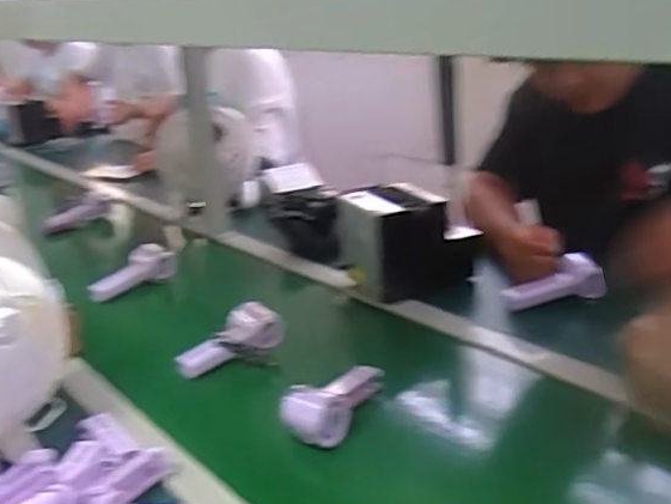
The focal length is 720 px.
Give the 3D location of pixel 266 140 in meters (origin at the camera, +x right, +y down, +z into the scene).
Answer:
(-0.187, -0.300, 1.936)

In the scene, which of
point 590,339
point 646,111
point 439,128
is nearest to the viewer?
point 590,339

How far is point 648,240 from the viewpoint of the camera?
42.22 inches

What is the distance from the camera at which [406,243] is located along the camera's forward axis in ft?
3.523

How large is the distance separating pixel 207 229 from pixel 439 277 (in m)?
0.655

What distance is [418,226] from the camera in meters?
1.070

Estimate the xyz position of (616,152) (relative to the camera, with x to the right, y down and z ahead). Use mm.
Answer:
(457, -161, 1181)

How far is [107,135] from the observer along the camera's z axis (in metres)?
2.582

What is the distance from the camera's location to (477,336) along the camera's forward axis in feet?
3.339

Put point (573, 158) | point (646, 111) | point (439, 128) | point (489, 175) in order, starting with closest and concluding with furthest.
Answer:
point (646, 111) < point (573, 158) < point (489, 175) < point (439, 128)

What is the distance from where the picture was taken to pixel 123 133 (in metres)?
2.576

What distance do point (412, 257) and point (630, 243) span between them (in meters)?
0.326

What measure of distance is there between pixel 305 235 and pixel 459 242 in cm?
32.9

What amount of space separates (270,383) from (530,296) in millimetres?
396

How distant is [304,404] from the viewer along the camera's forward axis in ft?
2.593

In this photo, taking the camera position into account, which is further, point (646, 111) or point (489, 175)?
point (489, 175)

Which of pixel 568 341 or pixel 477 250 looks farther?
pixel 477 250

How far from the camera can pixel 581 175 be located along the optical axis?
124.4cm

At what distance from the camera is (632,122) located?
1.152 metres

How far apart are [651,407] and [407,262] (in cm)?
41.3

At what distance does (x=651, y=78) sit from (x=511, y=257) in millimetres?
341

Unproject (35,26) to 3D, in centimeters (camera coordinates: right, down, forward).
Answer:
(-31.9, -23.9, 75.7)

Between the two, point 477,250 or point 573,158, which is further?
point 573,158
